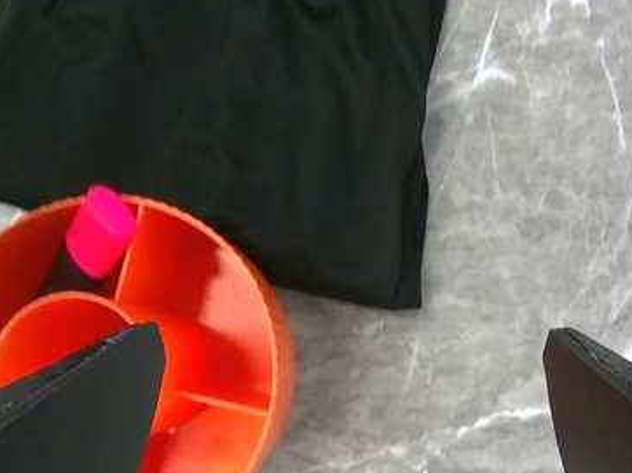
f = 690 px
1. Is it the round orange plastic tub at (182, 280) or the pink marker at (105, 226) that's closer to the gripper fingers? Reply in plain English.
Between the round orange plastic tub at (182, 280) and the pink marker at (105, 226), my fingertips are closest to the pink marker.
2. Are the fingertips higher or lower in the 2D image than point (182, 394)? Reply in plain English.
In the 2D image, the fingertips appear higher than point (182, 394).
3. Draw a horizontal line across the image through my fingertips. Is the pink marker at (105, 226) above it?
Yes.
